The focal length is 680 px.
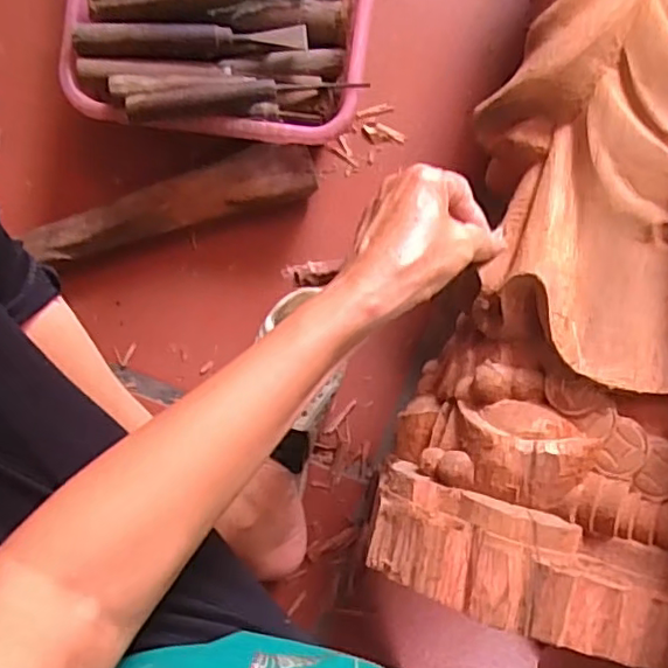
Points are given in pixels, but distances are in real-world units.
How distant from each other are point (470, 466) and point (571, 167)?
204 mm

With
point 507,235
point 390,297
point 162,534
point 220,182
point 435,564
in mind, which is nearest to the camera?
point 162,534

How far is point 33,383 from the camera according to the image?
0.341m

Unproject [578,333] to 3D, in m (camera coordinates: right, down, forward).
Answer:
(0.147, 0.000, 0.409)

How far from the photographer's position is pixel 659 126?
0.420 meters

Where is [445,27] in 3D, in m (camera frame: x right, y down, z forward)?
(0.096, -0.264, 0.588)

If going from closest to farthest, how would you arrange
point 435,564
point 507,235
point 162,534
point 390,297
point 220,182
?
point 162,534, point 390,297, point 435,564, point 507,235, point 220,182

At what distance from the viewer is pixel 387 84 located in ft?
1.962

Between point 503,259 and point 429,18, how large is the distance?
268 millimetres

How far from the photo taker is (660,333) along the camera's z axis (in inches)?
15.84

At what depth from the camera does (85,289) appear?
599 mm

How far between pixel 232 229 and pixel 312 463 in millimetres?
220

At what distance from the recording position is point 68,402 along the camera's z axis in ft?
1.180

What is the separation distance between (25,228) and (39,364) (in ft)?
0.996

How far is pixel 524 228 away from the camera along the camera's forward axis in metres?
0.449

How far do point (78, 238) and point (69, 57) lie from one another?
0.143 m

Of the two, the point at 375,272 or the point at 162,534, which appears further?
the point at 375,272

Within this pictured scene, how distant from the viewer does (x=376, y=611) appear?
604 millimetres

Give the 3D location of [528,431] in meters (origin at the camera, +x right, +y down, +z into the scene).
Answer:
(0.116, 0.058, 0.408)

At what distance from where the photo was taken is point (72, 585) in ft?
0.970

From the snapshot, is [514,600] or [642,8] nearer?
[514,600]

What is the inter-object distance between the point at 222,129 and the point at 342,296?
0.220 metres

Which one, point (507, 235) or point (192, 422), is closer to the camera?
point (192, 422)
